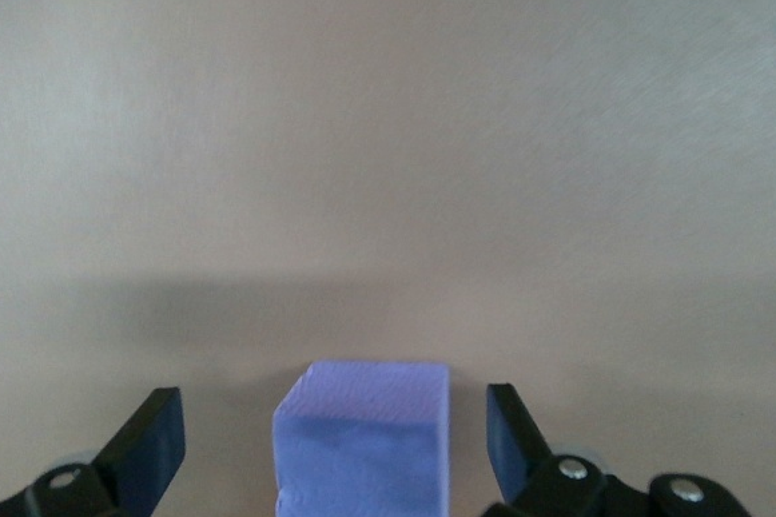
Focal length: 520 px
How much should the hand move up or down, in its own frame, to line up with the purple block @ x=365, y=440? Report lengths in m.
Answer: down 0.020
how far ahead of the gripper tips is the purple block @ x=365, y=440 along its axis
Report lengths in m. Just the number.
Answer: 0.006
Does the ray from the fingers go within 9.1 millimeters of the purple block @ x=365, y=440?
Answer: no
